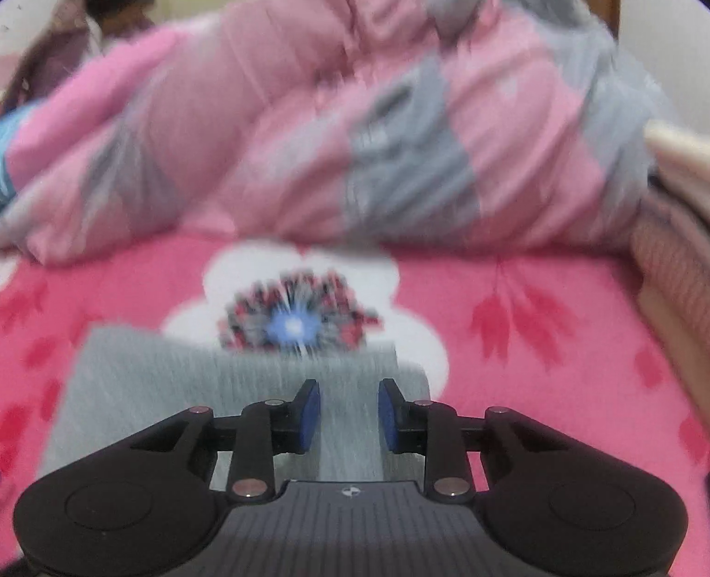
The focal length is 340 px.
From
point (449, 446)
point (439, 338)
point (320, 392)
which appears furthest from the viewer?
point (439, 338)

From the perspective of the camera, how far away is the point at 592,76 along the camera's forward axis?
0.31m

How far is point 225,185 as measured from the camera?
36.6 cm

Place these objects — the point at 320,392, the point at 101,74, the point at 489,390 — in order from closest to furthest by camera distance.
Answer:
the point at 320,392 → the point at 489,390 → the point at 101,74

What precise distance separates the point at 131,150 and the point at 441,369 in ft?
1.27

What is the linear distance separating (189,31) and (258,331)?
1.580 ft

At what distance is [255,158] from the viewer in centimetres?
34.5

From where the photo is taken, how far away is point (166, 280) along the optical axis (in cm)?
32.6

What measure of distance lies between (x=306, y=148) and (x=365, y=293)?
148 millimetres

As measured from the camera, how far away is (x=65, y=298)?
0.993ft

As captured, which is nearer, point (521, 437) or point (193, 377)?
point (521, 437)

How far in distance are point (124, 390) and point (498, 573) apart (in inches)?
7.59

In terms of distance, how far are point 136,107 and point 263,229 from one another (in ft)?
0.72

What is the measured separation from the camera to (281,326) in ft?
0.92

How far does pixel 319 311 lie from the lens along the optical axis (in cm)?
29.5

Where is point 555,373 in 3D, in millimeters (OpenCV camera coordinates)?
(166, 68, 245)

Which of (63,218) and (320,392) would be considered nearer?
(320,392)

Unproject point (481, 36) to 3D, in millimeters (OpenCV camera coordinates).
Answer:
(155, -315, 323)

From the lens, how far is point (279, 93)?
355mm

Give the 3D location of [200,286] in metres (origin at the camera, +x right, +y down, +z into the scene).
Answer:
(-0.153, -0.004, 0.320)

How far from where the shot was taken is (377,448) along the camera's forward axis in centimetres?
13.3

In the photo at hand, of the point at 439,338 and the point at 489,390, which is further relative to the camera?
the point at 439,338

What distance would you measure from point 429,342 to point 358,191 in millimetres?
150
